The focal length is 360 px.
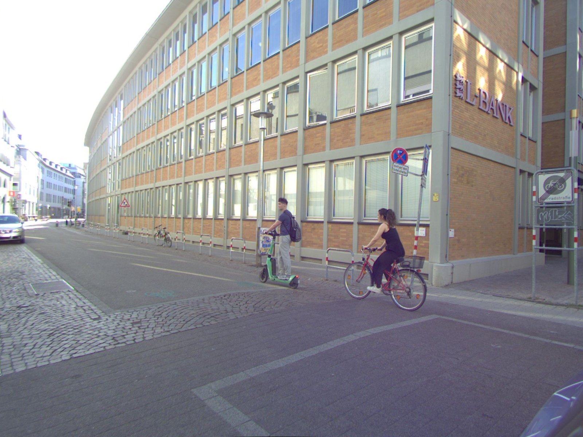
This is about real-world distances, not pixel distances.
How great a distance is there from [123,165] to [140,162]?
6187 millimetres

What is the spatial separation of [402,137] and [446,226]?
2624mm

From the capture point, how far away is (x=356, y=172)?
11233mm

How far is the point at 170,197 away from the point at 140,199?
636 cm

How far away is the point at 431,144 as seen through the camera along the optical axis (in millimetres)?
8093

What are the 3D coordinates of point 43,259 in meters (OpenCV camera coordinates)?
(-7.92, 1.26, 11.21)

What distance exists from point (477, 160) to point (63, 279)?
11.2m

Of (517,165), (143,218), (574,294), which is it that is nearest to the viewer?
(574,294)

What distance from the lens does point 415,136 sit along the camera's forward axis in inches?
385

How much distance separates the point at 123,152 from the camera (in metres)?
31.9

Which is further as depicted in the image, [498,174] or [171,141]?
[171,141]

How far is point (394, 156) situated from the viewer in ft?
26.3

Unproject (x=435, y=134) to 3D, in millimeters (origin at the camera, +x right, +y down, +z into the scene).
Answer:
(3645, -2047, 9365)

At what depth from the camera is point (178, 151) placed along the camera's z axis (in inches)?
858

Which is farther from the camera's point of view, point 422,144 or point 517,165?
point 517,165

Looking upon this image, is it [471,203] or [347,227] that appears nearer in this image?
[471,203]

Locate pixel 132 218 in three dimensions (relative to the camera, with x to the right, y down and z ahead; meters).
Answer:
(-13.07, 0.01, 29.07)

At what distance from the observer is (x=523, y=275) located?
1066 centimetres

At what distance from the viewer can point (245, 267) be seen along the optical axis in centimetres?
1111

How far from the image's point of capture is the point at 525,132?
1338cm

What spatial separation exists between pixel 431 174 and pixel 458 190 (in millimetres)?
964

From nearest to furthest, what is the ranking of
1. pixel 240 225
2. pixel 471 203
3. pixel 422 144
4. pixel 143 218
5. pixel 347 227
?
1. pixel 422 144
2. pixel 471 203
3. pixel 347 227
4. pixel 240 225
5. pixel 143 218

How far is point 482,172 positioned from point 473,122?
146cm
